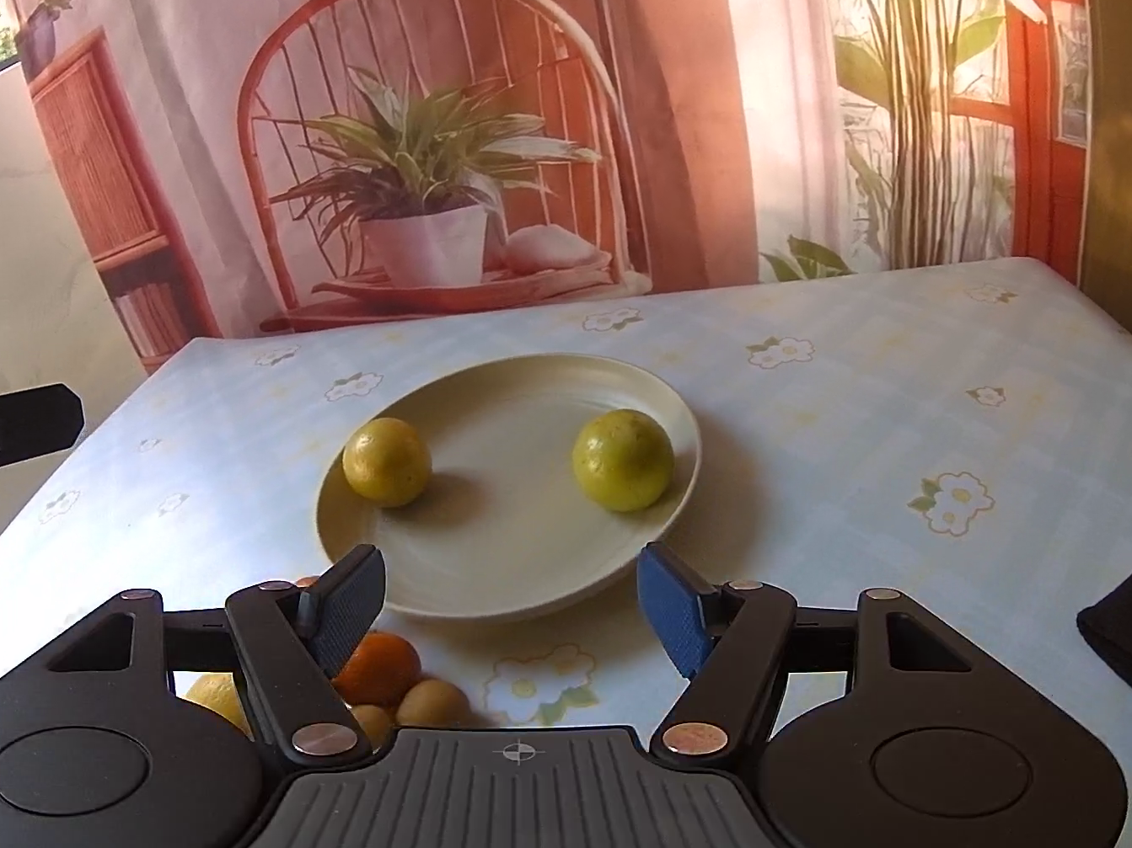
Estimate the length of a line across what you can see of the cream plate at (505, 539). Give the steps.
Real size ≈ 18.9 cm
Opposite edges: (319, 539), (699, 439)
Size in pixels = sqrt((699 - 319)^2 + (539 - 439)^2) = 393 px
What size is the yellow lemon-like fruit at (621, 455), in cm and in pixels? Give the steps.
Real size ≈ 4.6 cm
Opposite edges: (607, 412), (639, 509)
Size in pixels = sqrt((639 - 607)^2 + (509 - 412)^2) = 102 px
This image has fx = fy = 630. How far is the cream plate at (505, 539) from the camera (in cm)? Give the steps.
Depth = focal length * real size / size in pixels = 630 * 18.9 / 393 = 30.3 cm
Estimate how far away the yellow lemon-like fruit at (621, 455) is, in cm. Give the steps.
Depth = focal length * real size / size in pixels = 630 * 4.6 / 102 = 28.4 cm
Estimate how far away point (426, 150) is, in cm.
56.5
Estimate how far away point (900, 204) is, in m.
0.497
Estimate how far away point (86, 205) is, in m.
0.672
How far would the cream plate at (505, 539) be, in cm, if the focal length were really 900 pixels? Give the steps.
Depth = focal length * real size / size in pixels = 900 * 18.9 / 393 = 43.3 cm
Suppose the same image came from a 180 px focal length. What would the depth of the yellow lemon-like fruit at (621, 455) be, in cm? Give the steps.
Depth = focal length * real size / size in pixels = 180 * 4.6 / 102 = 8.1 cm
